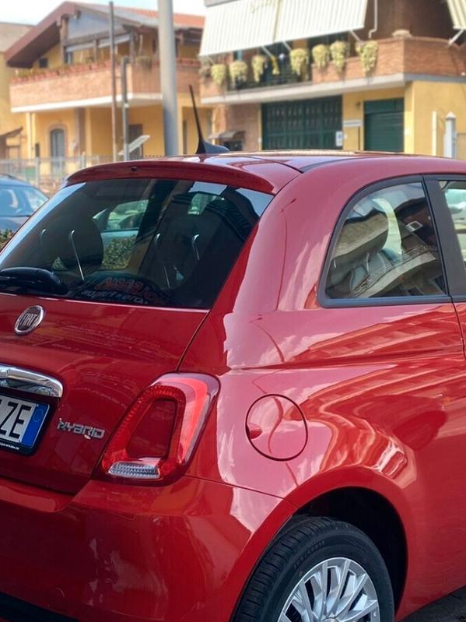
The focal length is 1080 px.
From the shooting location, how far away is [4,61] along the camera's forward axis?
156 feet

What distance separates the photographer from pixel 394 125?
32255 millimetres

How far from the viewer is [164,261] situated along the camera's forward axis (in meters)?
3.18

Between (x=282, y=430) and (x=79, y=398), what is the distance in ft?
1.81

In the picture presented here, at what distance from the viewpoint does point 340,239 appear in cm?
324

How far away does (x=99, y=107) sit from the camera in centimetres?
4186

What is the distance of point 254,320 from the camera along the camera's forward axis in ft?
9.59

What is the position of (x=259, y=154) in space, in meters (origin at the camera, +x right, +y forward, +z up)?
(0.09, 3.57, 0.52)

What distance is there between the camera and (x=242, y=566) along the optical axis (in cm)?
274

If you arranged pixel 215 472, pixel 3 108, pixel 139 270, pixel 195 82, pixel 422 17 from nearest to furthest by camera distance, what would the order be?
pixel 215 472, pixel 139 270, pixel 422 17, pixel 195 82, pixel 3 108

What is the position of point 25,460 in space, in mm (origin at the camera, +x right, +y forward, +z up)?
(-568, 2972, -407)

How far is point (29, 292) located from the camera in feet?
11.2

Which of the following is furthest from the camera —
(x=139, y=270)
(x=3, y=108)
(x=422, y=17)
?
(x=3, y=108)

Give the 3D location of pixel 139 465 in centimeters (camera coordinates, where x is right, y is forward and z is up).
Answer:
(-24, 275, -39)

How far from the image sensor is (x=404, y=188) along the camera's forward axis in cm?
356

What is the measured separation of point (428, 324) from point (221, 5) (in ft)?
114

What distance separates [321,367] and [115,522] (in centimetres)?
72

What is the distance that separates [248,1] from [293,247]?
110 ft

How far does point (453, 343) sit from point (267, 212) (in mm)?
782

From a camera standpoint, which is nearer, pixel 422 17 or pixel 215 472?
pixel 215 472

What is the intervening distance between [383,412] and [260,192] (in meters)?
0.74

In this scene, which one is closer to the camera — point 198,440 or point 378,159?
point 198,440

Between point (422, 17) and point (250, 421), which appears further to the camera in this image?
point (422, 17)
